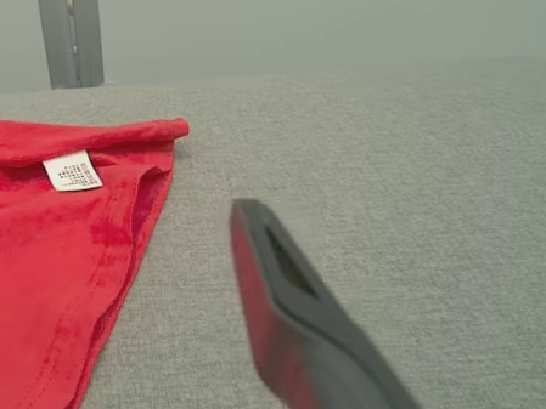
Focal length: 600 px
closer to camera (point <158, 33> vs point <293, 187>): point <293, 187>
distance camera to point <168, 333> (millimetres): 251
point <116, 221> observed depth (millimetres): 283
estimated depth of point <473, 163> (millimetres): 391
